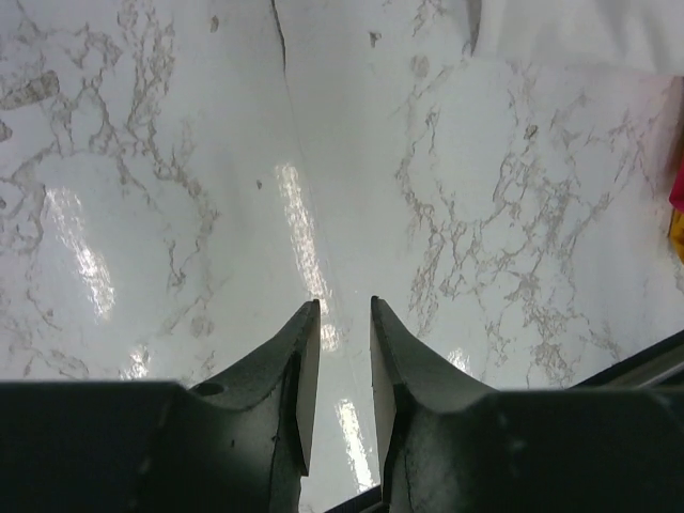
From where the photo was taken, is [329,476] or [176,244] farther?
[329,476]

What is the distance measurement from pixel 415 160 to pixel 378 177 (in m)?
0.026

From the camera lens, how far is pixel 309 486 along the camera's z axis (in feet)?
0.948

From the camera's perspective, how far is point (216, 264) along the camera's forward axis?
22.7 cm

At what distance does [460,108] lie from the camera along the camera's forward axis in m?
0.259

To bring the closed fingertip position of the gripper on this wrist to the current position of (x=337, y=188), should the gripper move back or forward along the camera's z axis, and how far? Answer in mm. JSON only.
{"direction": "forward", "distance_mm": 93}

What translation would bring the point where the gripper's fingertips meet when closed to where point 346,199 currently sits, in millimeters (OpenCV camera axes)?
(1, -53, 97)

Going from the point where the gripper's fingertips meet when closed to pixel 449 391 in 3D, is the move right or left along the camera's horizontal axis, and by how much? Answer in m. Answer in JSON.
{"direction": "right", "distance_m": 0.020}

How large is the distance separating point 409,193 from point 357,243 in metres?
0.045

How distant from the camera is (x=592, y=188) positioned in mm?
319

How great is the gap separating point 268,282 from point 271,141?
0.078 meters

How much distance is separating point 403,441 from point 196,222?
176 millimetres

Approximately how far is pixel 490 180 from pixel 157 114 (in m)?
0.204

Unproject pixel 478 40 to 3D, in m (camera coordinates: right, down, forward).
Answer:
(0.079, -0.132, 0.252)

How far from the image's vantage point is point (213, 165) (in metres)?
0.214

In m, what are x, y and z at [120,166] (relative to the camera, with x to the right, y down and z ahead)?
(-0.109, -0.044, 0.199)

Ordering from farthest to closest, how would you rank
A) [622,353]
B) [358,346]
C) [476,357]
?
[622,353] > [476,357] > [358,346]

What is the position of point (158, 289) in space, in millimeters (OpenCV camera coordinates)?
(-99, 16, 219)

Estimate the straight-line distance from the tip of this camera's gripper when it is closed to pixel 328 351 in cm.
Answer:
12.5

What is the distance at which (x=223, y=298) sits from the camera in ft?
0.766

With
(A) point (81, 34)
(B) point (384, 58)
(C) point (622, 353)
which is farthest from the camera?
(C) point (622, 353)

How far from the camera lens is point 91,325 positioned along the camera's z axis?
0.211 meters

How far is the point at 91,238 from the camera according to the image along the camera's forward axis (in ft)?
0.662

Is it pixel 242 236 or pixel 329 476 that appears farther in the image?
pixel 329 476

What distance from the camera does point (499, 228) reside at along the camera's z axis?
294mm

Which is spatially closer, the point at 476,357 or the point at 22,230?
the point at 22,230

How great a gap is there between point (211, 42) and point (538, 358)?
0.324m
